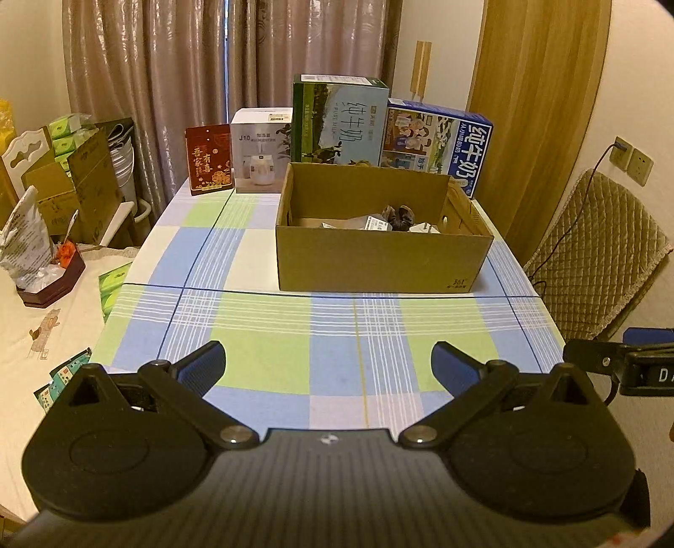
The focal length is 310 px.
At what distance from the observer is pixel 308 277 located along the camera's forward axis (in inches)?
19.54

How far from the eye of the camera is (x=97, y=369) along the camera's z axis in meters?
0.073

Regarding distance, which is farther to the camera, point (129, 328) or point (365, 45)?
point (365, 45)

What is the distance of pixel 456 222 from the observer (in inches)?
23.08

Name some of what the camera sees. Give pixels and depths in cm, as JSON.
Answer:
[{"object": "red gift box", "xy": [209, 158], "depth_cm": 67.1}, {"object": "open-topped box", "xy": [381, 257], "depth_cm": 46.9}, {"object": "white appliance box", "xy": [261, 152], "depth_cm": 66.8}, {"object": "quilted tan chair", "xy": [590, 257], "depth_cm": 73.1}, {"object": "blue milk carton", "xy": [436, 148], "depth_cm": 71.0}, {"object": "green milk carton", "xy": [339, 120], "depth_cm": 63.0}]

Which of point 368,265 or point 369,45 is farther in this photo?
point 369,45

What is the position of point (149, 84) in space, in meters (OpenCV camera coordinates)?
(-0.937, -0.951, 1.236)

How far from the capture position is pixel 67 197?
854 millimetres

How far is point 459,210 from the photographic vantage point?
22.14 inches

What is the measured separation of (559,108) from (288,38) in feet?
4.010

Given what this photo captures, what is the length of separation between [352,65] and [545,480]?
1688 mm

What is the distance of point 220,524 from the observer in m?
0.035

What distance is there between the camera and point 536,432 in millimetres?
51

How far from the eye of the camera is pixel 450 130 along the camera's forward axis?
0.677 meters

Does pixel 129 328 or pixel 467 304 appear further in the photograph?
pixel 467 304

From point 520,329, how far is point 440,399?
22.3cm

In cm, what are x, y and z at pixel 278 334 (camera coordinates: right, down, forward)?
(-7.5, 9.8, 45.1)

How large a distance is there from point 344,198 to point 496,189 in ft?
1.924
